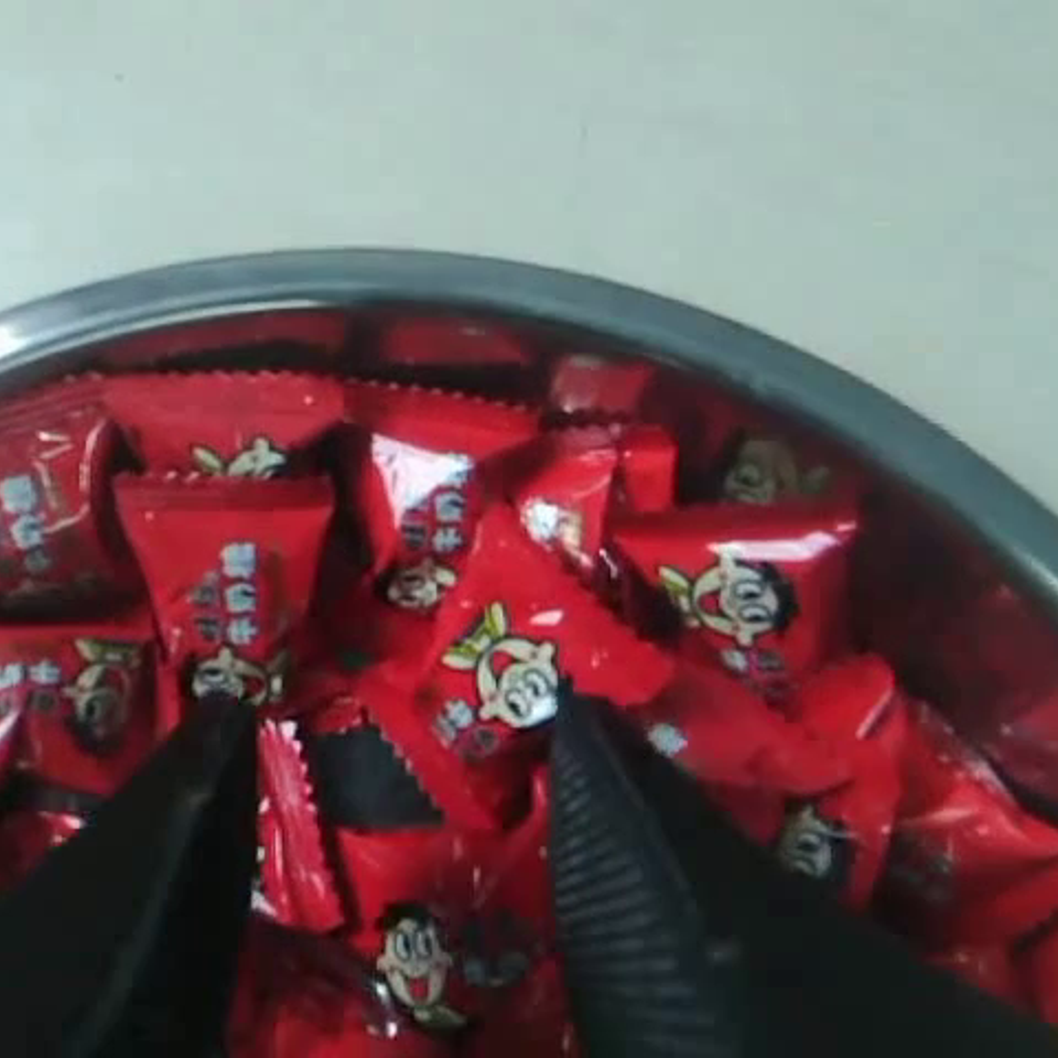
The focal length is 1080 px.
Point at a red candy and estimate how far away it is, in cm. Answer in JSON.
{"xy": [210, 424], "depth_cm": 13.8}
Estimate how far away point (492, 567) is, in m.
0.136
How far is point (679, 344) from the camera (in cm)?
13.1
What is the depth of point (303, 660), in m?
0.144
